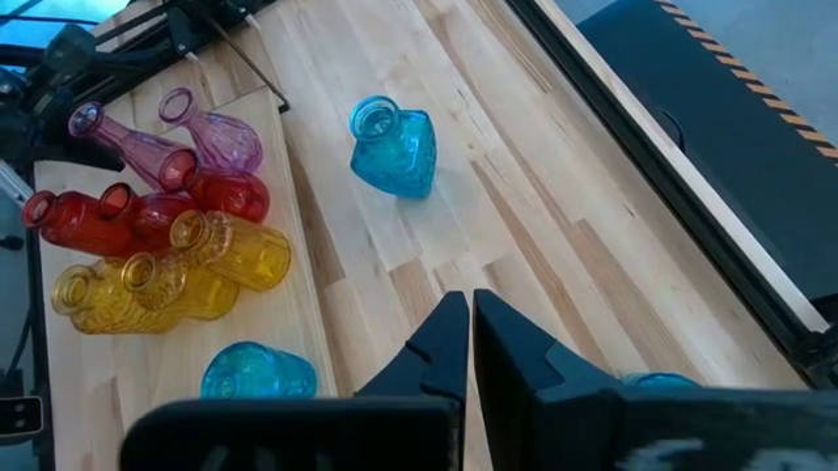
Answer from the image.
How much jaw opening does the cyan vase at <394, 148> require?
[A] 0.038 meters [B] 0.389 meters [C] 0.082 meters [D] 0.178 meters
C
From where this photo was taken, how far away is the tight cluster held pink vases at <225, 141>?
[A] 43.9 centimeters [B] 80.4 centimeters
A
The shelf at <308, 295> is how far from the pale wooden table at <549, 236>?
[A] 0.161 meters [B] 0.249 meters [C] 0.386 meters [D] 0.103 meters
B
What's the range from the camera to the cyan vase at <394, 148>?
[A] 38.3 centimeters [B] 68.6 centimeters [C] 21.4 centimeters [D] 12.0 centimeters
A
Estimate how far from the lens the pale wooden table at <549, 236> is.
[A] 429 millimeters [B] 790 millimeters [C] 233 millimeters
A
